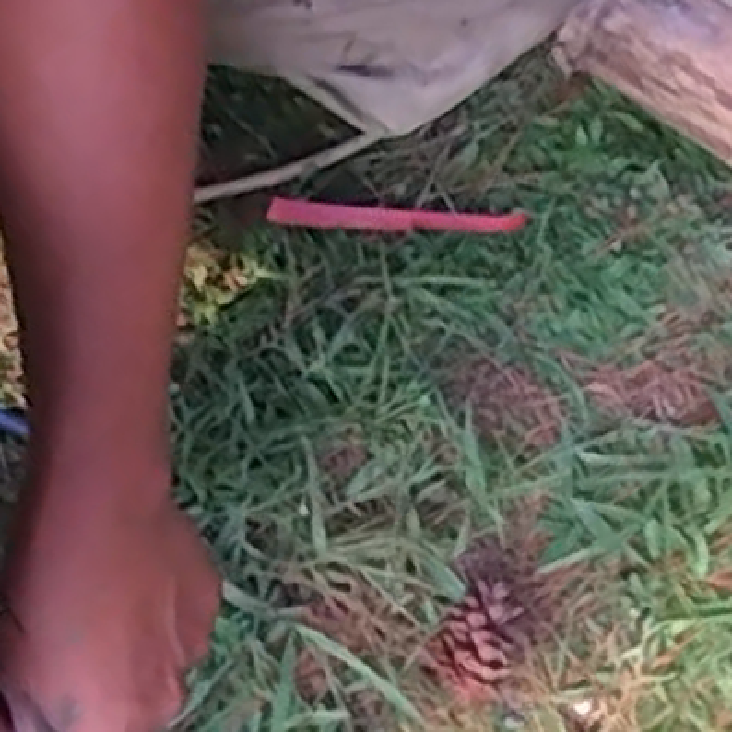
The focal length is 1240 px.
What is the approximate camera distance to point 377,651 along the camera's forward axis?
70.7 centimetres

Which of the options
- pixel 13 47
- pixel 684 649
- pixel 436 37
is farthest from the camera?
pixel 684 649

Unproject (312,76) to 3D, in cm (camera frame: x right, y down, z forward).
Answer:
(-2.7, -14.4, 60.9)

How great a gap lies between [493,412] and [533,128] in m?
0.183

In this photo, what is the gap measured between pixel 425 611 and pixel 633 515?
0.446 feet

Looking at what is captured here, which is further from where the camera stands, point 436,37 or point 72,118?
point 436,37

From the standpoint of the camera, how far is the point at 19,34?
39.9 cm

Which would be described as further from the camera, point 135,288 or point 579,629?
point 579,629

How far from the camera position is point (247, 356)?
73.9 centimetres

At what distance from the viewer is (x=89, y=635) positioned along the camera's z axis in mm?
459

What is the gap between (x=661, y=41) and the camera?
723mm

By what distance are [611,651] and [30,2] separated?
0.501 metres

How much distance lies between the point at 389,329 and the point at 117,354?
32.2 cm

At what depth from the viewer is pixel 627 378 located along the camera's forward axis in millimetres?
756

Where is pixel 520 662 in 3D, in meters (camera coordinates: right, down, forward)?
(0.086, 0.163, 0.693)

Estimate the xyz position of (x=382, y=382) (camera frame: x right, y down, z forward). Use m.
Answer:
(0.010, 0.009, 0.732)

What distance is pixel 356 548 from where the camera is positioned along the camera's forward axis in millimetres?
716

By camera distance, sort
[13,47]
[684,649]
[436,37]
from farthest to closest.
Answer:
[684,649] → [436,37] → [13,47]

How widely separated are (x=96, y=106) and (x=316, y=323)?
13.58 inches

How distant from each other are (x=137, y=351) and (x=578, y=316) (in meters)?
0.388

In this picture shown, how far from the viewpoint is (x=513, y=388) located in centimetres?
74.9

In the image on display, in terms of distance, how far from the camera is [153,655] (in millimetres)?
483

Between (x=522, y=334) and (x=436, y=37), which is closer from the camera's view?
(x=436, y=37)
